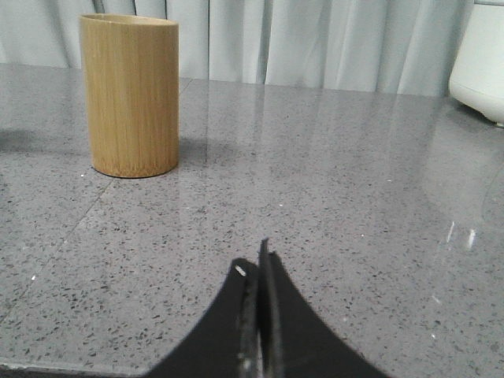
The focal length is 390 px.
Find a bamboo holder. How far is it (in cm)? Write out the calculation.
Location: (130, 94)
Endpoints: (85, 95), (179, 95)
Size in pixels = 179 - 85 = 94 px
Real size: about 7.8 cm
Depth = focal length * real size / size in pixels = 390 * 7.8 / 94 = 32.4 cm
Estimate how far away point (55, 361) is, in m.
0.179
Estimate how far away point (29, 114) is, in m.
0.487
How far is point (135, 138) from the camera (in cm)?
33.3
